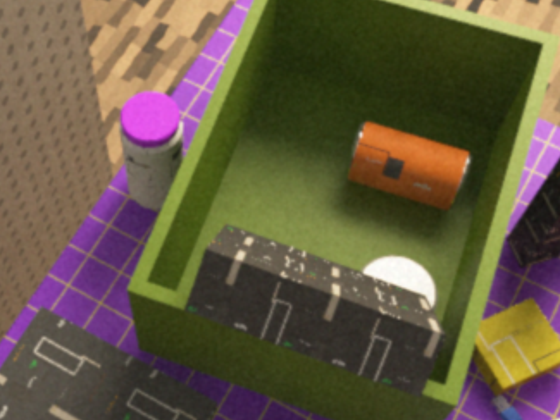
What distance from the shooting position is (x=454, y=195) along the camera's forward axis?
1.065 metres

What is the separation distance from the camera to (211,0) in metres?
2.388

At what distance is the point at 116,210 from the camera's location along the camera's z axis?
3.575 ft

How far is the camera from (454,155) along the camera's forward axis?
3.509 ft

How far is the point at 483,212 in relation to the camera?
1.023m

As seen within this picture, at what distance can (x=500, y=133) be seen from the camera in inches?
44.44

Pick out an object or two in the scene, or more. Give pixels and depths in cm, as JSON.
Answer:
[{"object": "jar", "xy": [150, 147], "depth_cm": 97.0}, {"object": "book", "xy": [92, 419], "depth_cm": 95.2}, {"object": "box", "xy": [517, 348], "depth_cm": 101.8}]

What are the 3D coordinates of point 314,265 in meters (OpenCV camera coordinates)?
(0.032, 0.054, 0.942)

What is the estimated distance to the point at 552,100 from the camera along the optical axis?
2.313m

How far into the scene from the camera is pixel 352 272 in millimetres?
980

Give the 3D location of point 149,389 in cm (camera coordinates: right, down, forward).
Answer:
(-13.1, 18.1, 96.9)
